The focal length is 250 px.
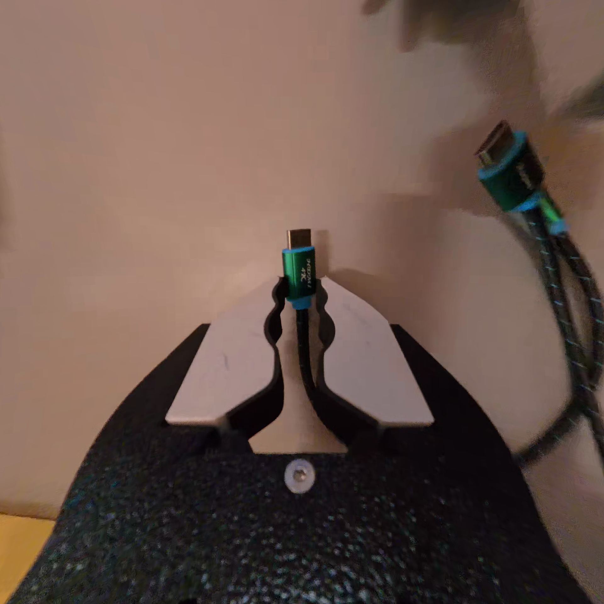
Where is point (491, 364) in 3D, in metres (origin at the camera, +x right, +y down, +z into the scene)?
(0.128, 0.042, 0.171)

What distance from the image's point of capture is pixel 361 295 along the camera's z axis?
17.2 centimetres

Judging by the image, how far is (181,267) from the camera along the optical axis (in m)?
0.18

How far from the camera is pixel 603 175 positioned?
15.0cm

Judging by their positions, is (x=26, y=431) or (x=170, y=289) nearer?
(x=170, y=289)

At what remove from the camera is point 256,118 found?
160mm

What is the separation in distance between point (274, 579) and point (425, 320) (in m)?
0.16

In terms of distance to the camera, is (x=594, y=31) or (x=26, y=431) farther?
(x=26, y=431)

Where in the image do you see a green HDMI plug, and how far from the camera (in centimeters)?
(299, 271), 13.8 centimeters

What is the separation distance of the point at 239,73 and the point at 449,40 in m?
0.12

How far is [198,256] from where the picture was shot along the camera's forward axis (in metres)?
0.18

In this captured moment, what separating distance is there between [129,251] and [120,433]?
0.521 ft

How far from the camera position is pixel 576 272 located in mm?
150

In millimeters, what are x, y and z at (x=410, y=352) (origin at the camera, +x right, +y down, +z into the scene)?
(35, 16, 82)

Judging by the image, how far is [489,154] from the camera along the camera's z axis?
0.09 metres

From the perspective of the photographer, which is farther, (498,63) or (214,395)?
(498,63)

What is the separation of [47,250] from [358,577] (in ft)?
0.84

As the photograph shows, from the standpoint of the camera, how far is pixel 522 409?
0.17 meters
